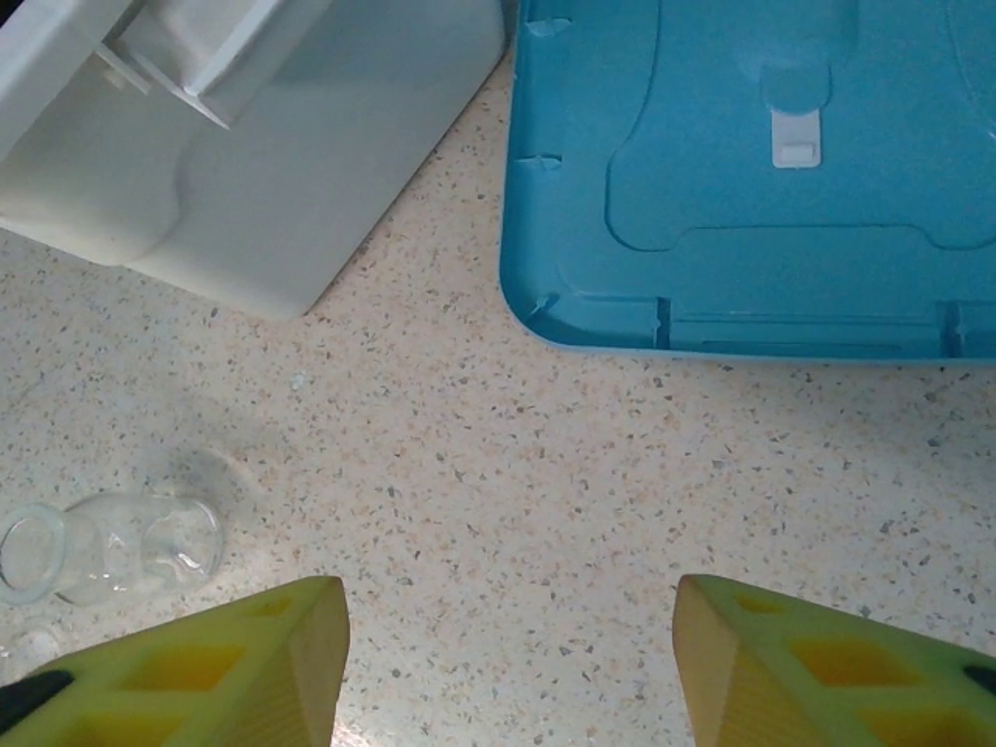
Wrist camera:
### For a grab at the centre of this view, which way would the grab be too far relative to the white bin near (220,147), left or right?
right

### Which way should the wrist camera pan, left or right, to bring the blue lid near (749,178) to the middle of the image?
right

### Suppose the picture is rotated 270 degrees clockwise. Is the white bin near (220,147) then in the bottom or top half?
bottom

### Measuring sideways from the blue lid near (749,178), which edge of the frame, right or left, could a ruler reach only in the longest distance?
left

